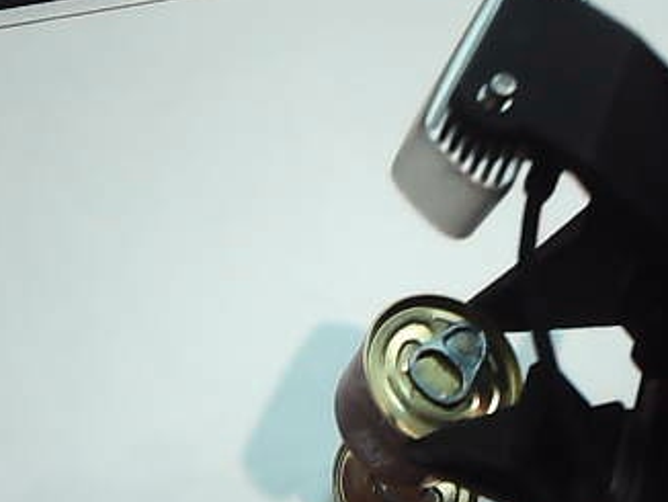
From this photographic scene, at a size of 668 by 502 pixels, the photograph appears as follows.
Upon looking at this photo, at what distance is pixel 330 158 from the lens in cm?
49.7

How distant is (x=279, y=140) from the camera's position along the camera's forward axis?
0.50 meters

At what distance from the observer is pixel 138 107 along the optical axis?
1.674ft

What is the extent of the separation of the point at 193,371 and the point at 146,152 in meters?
0.14

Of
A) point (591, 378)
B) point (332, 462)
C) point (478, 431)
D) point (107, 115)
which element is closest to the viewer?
point (478, 431)

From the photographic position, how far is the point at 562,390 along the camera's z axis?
0.22 m

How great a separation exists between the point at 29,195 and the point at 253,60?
0.497 feet

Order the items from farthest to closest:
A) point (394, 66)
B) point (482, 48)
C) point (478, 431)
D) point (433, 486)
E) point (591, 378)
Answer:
point (394, 66), point (591, 378), point (433, 486), point (478, 431), point (482, 48)

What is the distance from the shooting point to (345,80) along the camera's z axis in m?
0.54

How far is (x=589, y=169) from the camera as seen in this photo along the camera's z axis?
0.19 metres

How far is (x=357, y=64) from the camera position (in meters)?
0.55

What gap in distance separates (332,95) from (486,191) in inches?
13.66

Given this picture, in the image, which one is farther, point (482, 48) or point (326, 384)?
point (326, 384)

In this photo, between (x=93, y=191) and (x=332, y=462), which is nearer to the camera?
(x=332, y=462)

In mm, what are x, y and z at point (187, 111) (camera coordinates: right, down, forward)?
(-80, -77, 512)

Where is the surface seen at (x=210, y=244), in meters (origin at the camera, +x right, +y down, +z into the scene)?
(-0.061, -0.003, 0.456)

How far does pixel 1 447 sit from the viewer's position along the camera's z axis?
0.39 meters

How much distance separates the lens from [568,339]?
17.22 inches

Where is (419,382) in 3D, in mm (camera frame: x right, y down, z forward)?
(27, 42, 295)

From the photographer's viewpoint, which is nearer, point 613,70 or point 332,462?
point 613,70

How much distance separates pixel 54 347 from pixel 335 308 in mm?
126

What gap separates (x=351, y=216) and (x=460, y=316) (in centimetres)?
17.1

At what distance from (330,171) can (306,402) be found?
13.8cm
